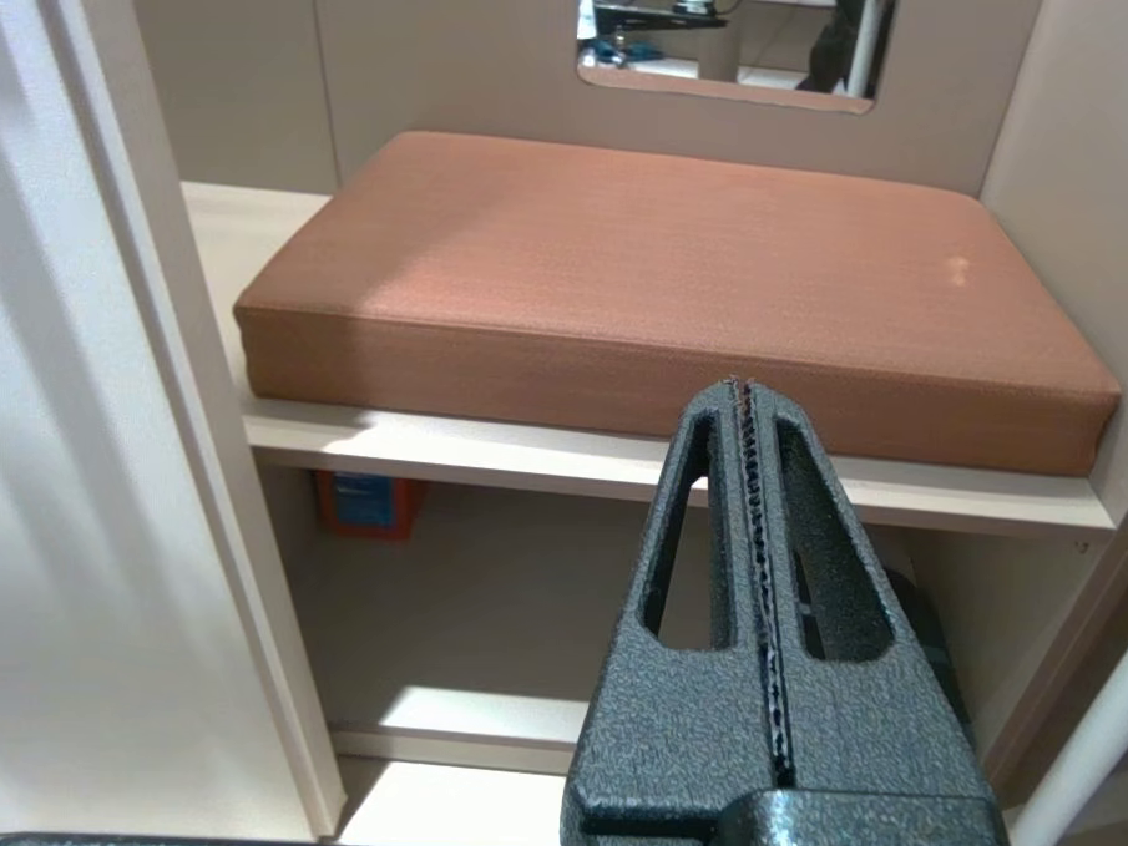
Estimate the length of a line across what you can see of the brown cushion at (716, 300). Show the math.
Actual size ≈ 66.0 cm
Edges: (276, 257), (1081, 336)
Apparent size = √((1081 - 276)² + (336 - 257)²) = 809 px
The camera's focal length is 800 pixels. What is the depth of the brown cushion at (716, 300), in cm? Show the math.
Distance from the camera = focal length · actual size / apparent size = 800 · 66.0 / 809 = 65.3 cm
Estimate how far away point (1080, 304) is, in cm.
69.5
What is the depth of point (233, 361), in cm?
66.7
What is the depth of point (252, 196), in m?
0.962
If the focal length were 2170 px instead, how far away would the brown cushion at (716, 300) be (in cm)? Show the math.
Distance from the camera = focal length · actual size / apparent size = 2170 · 66.0 / 809 = 177.0 cm
